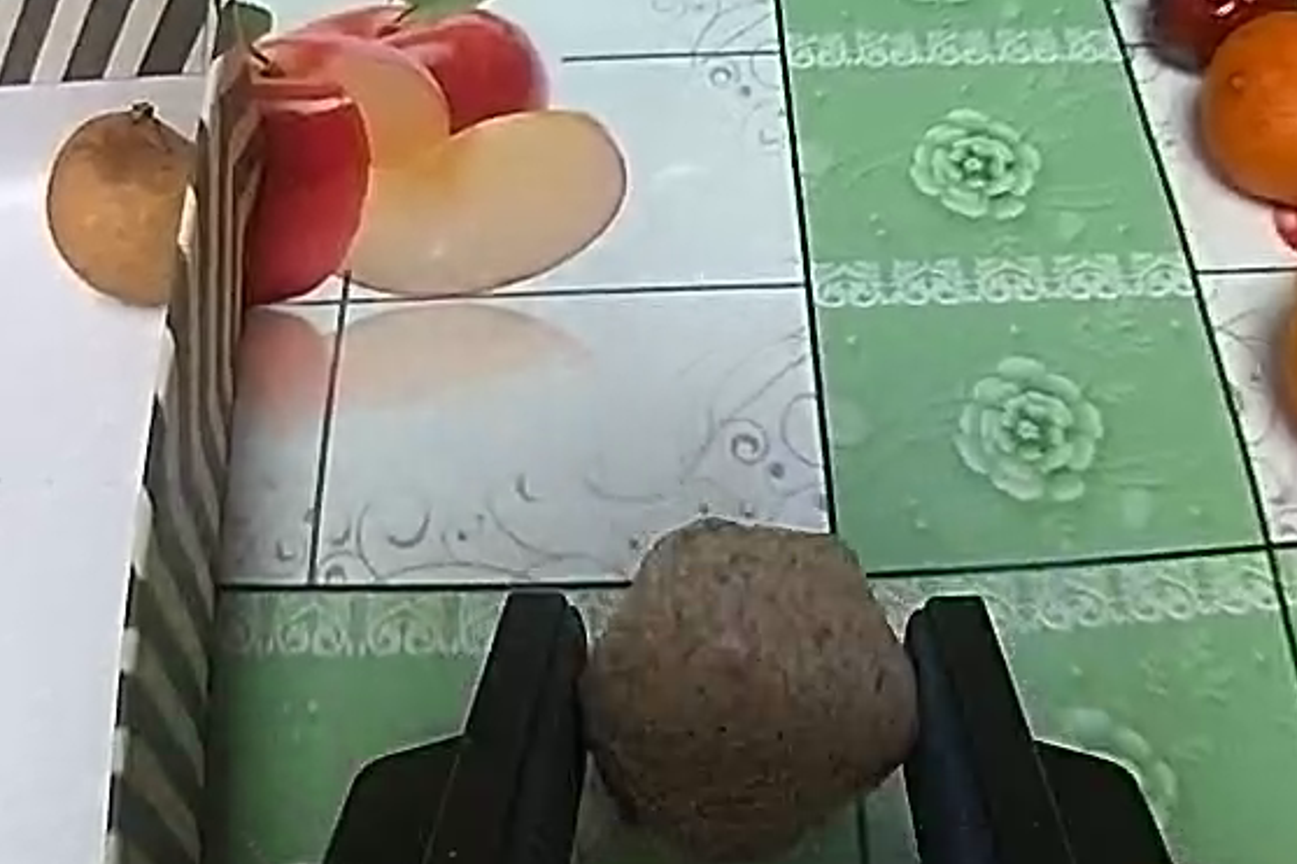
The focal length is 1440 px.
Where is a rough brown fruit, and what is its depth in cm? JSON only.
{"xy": [750, 716], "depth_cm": 11.0}
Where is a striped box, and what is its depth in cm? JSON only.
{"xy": [199, 390], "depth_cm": 16.7}
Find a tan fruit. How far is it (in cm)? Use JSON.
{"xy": [122, 203], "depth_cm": 18.6}
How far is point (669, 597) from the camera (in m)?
0.11
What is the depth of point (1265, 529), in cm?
18.3
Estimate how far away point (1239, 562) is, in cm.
18.0
